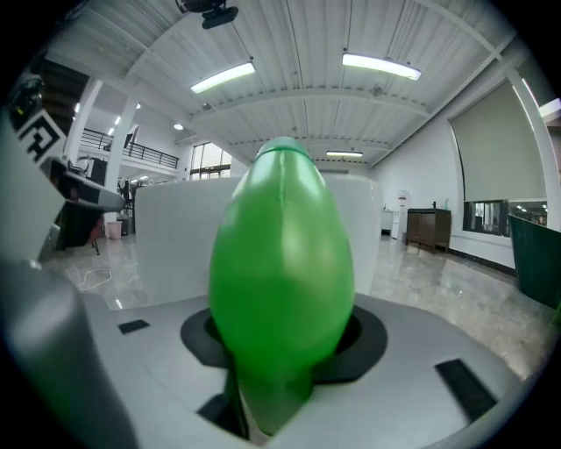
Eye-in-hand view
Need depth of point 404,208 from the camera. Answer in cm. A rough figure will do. 289 cm
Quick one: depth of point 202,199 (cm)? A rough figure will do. 28 cm
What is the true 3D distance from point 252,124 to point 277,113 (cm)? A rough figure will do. 87 cm
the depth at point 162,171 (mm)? 6347 mm
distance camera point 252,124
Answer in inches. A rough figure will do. 131 in
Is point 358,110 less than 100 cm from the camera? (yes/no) No
